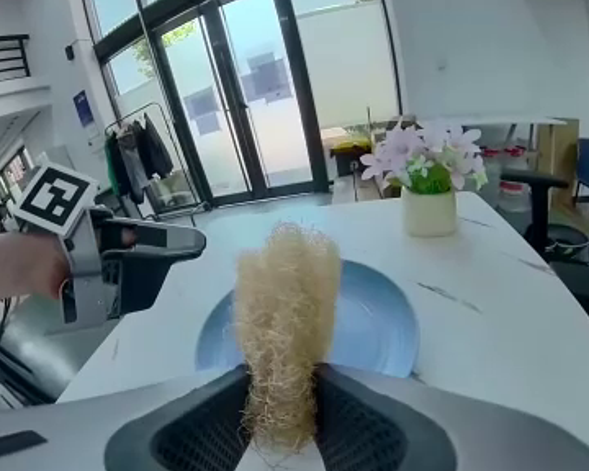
[request] For my depth test, please say which of point column 458, row 112 and point column 234, row 179 is the farther object.
[reply] Point column 234, row 179 is further away.
[request] Say the depth of point column 377, row 260.
[reply] I'd estimate 1.3 feet.
[request] I'd like to know which is nearer the camera: point column 329, row 84 or point column 269, row 159.
[reply] Point column 329, row 84 is closest.
[request] What's the depth of point column 152, row 172 in this frame?
[reply] About 8.8 feet.
[request] does point column 72, row 136 exceed 20 feet in distance from the camera
Answer yes or no.
[reply] No
